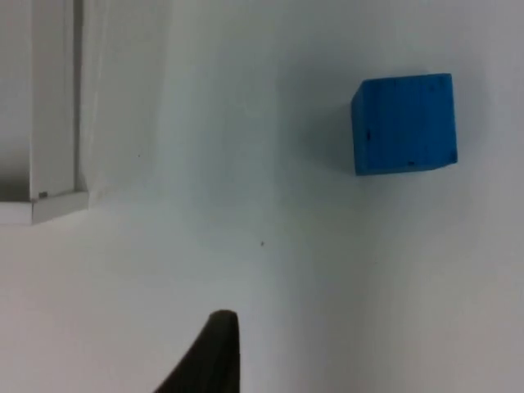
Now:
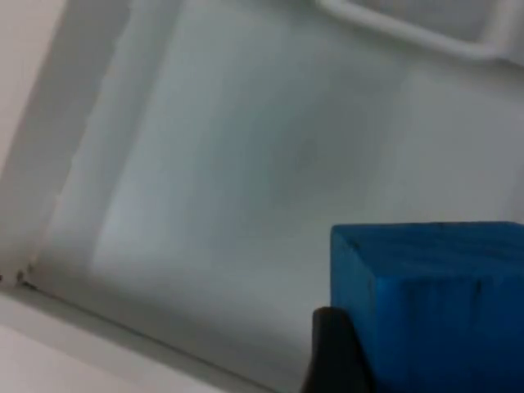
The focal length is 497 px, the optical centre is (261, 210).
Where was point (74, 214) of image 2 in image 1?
out of view
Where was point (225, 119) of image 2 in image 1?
out of view
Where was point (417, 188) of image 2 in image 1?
out of view
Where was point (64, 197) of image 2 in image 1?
out of view
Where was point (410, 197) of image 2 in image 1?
out of view
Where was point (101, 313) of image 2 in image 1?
out of view
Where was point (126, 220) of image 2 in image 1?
out of view
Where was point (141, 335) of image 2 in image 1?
out of view
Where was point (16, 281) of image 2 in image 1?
out of view
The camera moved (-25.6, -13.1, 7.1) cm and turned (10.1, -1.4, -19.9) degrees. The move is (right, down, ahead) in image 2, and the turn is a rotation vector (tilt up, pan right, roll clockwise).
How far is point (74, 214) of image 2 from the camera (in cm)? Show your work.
Match in image 1: out of view, so can't triangulate
Estimated depth ≈ 29.9 cm
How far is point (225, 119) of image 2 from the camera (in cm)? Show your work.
Match in image 1: out of view, so can't triangulate
Estimated depth ≈ 30.8 cm
